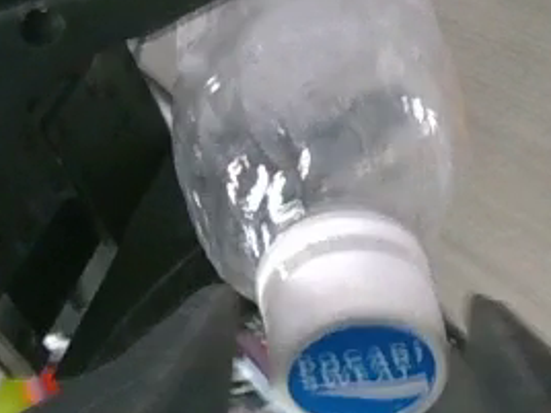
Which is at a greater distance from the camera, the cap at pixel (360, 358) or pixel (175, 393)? cap at pixel (360, 358)
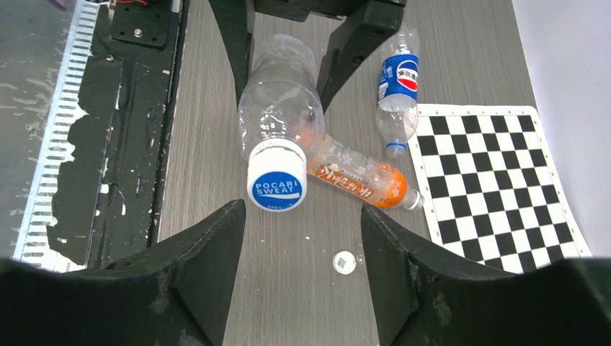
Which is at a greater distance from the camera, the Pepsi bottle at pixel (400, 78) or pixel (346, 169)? Pepsi bottle at pixel (400, 78)
